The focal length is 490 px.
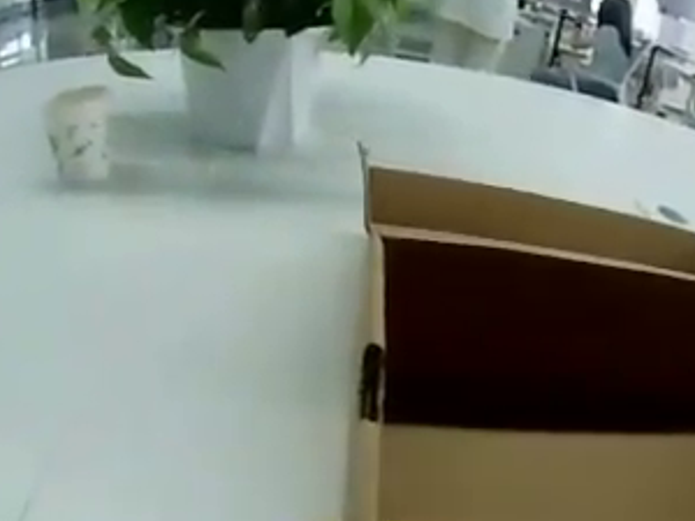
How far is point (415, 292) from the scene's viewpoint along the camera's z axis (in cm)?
19.7

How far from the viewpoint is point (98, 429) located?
20.7 centimetres

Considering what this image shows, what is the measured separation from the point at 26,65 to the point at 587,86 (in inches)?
110.68

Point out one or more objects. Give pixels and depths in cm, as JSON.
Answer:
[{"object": "shoe box", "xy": [628, 475], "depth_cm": 19.4}]

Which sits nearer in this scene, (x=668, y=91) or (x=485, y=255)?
(x=485, y=255)

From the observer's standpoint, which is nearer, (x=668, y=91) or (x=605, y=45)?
(x=605, y=45)

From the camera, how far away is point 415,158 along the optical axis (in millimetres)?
501

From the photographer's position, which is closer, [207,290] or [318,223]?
[207,290]

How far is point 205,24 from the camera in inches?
15.18

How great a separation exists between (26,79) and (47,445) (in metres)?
0.964

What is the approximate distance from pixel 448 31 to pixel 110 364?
8.931 feet

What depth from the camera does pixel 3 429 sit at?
0.196 m

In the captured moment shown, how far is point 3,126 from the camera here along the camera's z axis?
58.0 centimetres

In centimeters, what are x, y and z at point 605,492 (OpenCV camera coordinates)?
(12.2, 10.4, 18.7)

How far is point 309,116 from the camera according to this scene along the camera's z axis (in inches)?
21.27

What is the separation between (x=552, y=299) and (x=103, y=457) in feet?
0.703

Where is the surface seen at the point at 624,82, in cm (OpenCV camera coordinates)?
(167.6, -114.0, 252.7)

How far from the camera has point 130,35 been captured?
0.416m
